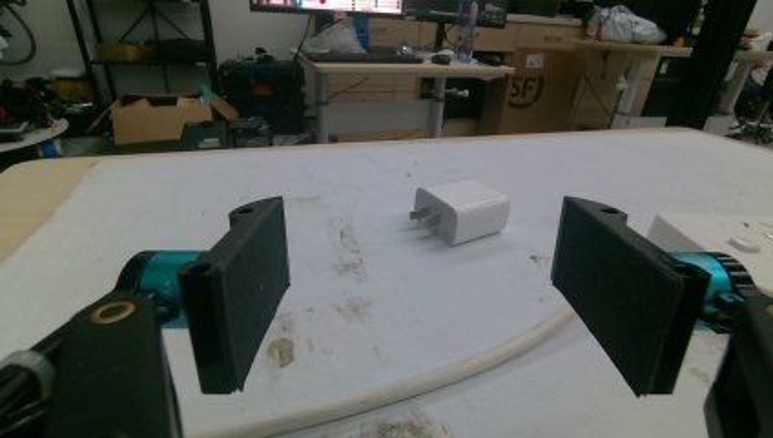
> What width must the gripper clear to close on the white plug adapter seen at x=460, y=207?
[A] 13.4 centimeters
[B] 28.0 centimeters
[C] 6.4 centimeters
C
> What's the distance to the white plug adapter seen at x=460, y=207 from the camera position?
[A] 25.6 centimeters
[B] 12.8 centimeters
A
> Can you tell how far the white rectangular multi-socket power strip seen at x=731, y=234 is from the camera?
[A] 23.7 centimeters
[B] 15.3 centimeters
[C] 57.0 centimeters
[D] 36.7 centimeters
A
